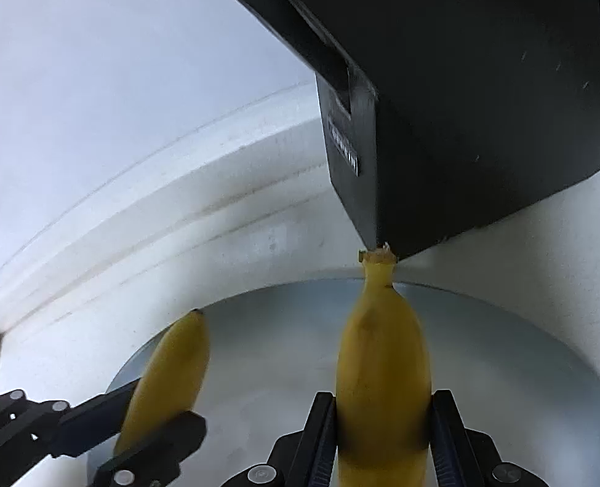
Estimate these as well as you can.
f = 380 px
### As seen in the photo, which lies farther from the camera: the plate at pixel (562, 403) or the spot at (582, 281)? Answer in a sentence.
The spot at (582, 281) sits farther back.

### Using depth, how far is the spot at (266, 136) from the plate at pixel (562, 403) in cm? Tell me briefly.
About 23.9 cm apart.

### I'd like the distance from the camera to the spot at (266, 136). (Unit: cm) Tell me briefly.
Depth: 25.7 cm.

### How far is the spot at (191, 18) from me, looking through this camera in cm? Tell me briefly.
About 18.8 cm from the camera.

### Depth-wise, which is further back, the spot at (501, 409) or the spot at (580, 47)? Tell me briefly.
Looks like the spot at (501, 409).

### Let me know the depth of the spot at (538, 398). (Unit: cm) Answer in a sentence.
I'd say 13.9 cm.

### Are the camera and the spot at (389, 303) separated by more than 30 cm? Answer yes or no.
No.

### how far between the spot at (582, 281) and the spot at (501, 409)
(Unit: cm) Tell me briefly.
About 9.2 cm.

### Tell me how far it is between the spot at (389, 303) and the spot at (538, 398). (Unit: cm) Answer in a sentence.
The distance is about 9.6 cm.

